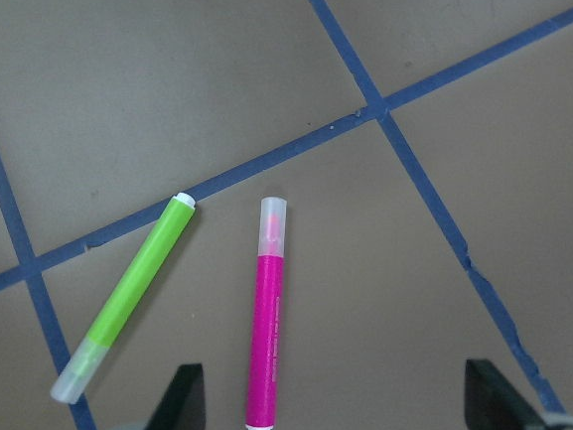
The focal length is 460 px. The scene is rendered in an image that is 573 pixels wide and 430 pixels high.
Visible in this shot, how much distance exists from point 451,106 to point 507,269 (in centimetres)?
10.9

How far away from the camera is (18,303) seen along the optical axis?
0.926ft

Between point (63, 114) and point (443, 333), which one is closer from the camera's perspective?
point (443, 333)

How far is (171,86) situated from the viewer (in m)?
0.310

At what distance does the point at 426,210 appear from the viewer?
283 millimetres

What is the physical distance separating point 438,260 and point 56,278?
23.2 centimetres

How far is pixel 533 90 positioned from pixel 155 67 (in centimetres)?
25.1

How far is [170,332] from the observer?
0.275m

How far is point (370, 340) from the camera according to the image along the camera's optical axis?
0.268 m

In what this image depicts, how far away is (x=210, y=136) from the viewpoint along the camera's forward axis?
0.300 metres

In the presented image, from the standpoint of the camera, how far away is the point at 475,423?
0.138 metres

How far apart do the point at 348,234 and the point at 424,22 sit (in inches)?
6.18

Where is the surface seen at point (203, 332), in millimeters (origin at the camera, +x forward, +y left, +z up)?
(274, 49, -69)

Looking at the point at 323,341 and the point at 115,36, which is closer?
the point at 323,341

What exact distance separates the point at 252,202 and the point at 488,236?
14.6 cm

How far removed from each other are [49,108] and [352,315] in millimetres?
239

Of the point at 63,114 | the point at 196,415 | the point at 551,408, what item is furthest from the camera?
the point at 63,114

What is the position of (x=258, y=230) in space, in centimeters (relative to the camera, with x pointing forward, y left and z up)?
(28.6, 1.7, -1.0)

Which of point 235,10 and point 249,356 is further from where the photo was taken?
point 235,10

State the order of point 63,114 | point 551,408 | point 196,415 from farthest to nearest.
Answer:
point 63,114 → point 551,408 → point 196,415

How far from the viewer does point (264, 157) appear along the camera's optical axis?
0.295 m

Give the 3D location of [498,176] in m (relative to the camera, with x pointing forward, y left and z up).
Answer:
(0.286, -0.132, 0.024)

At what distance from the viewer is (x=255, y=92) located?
30.6 centimetres
